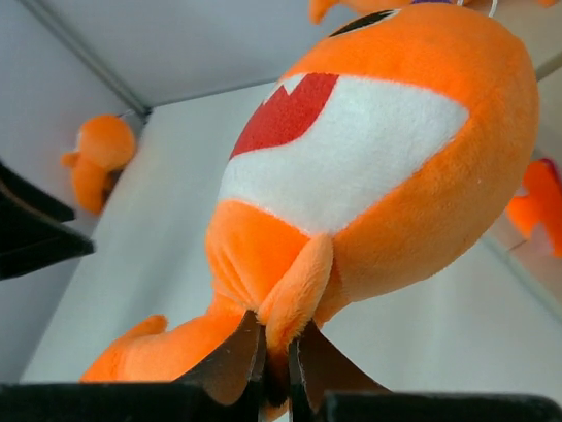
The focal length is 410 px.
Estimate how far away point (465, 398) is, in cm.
3.4
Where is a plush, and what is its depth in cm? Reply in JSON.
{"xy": [384, 154], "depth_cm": 11.4}
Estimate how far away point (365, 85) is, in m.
0.117
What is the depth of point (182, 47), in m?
0.761
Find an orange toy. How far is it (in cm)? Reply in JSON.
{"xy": [106, 139], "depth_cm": 78.8}
